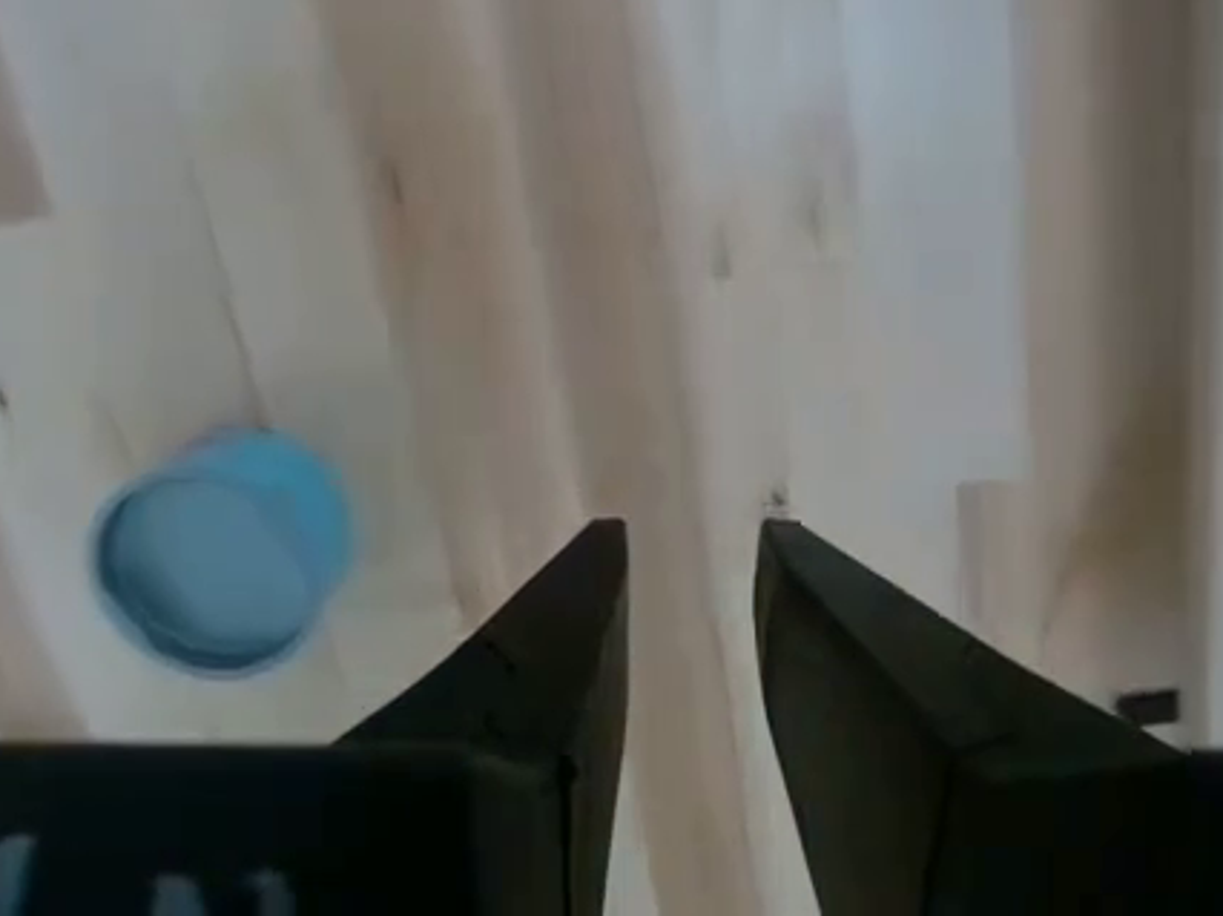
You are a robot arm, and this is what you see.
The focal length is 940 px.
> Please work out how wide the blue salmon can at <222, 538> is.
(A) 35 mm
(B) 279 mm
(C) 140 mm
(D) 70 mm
D
